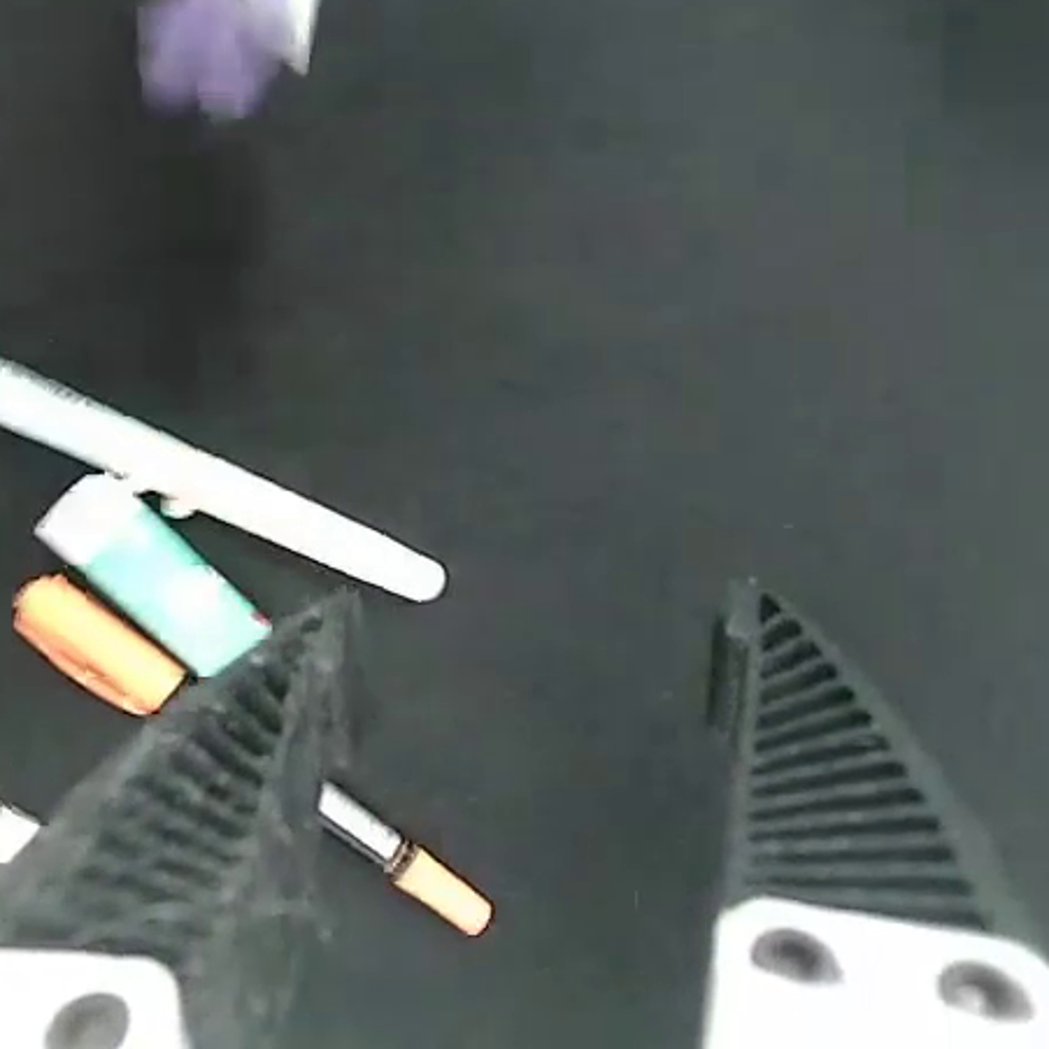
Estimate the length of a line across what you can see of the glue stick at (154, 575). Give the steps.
Physical span ~ 2.2 cm
Edges: (121, 613), (184, 542)
Apparent span = sqrt((184 - 121)**2 + (613 - 542)**2) = 95 px
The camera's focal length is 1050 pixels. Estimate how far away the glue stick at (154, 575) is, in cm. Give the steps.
Depth = focal length * physical span / apparent span = 1050 * 2.2 / 95 = 24.3 cm
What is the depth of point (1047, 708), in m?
0.341
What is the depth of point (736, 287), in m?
0.315
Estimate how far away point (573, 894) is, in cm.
29.1
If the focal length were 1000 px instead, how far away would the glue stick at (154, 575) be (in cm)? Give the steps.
Depth = focal length * physical span / apparent span = 1000 * 2.2 / 95 = 23.2 cm
